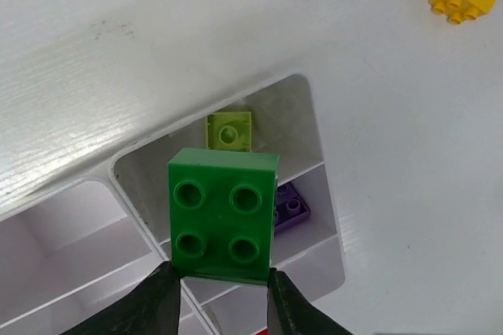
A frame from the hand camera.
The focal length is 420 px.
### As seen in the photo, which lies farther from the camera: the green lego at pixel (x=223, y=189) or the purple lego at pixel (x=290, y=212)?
purple lego

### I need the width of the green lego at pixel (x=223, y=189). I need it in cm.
3.1

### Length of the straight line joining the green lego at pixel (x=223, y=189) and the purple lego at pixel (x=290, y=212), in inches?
6.3

